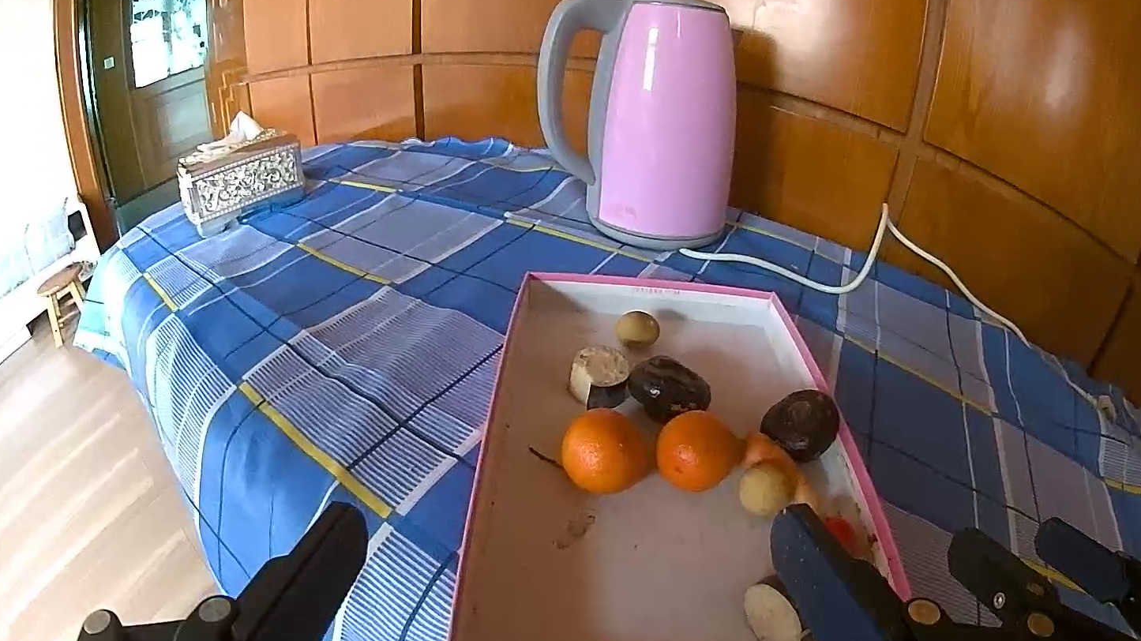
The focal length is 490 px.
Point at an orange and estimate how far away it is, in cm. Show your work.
Pixel: (604, 459)
Edges: (583, 414), (621, 490)
Size in the image = sqrt((621 - 583)^2 + (490 - 414)^2) = 85 px
Real size: about 3.9 cm
Distance = focal length * real size / size in the image = 490 * 3.9 / 85 = 22.5 cm
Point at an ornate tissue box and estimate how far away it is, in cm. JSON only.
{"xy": [227, 181], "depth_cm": 46.5}
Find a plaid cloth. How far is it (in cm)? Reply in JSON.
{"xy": [310, 355], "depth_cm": 30.5}
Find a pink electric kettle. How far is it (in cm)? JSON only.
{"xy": [661, 99], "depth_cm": 36.6}
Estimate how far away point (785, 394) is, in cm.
29.3
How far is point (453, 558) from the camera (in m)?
0.197
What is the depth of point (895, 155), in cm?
42.8
